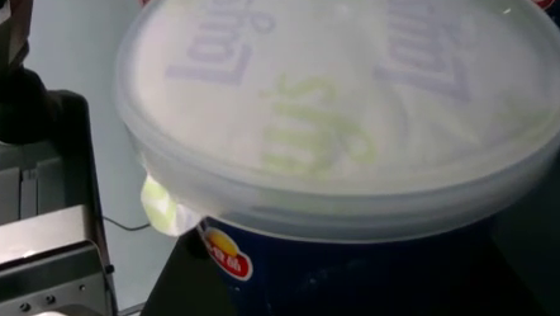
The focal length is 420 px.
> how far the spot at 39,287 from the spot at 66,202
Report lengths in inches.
3.9 inches
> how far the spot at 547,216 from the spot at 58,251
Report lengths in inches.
19.4 inches
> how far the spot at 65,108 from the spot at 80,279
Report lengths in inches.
10.1 inches
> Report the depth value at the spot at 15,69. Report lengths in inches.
19.9 inches
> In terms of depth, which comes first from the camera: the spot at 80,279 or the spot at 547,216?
the spot at 547,216
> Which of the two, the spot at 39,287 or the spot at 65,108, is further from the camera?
the spot at 65,108
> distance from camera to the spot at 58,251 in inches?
18.8 inches
